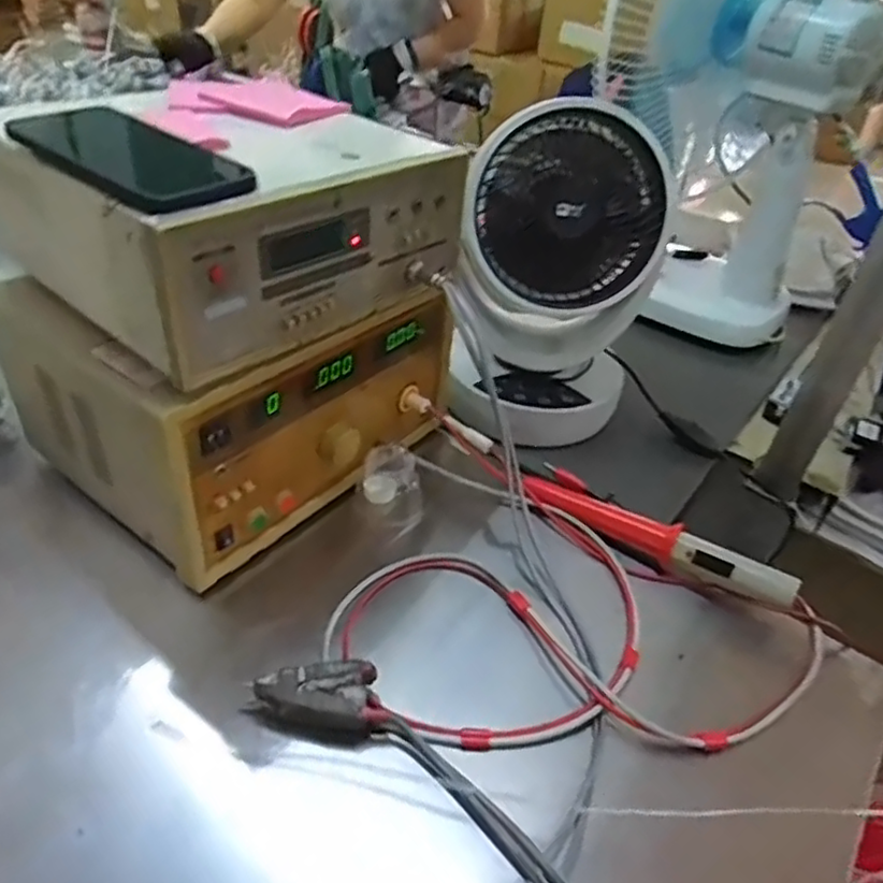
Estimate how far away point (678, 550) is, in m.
0.60
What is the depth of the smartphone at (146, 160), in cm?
44.1
